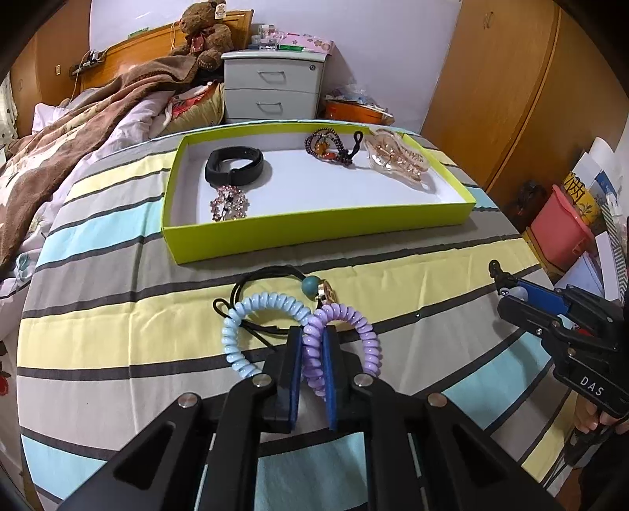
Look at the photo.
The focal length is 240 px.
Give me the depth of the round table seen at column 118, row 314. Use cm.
~12.1 centimetres

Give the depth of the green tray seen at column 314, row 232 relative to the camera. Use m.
~0.166 metres

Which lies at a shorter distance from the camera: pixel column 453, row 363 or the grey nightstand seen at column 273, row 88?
Pixel column 453, row 363

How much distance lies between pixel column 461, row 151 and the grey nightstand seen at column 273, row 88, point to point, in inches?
~31.1 inches

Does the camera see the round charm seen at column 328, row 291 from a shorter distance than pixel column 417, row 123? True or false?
True

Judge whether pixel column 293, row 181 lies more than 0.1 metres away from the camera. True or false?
True

